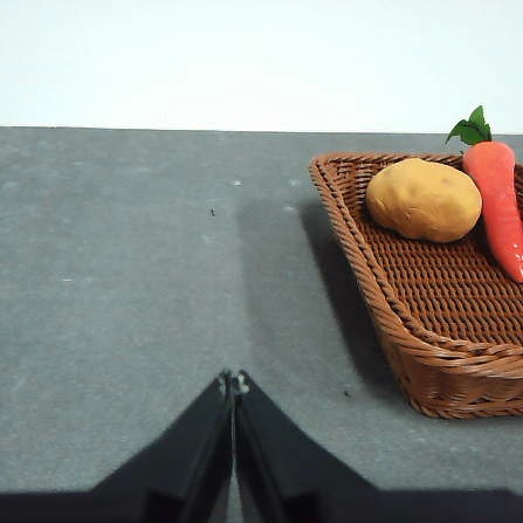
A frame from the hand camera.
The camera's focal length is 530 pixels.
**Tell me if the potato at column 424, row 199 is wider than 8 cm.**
No.

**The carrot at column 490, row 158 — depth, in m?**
About 0.444 m.

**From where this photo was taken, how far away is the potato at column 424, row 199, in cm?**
About 41.2 cm.

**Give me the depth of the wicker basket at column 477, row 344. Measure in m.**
About 0.247 m.

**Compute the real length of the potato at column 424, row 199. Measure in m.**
About 0.089 m.

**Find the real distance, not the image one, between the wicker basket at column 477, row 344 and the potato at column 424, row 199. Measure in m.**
About 0.192 m.

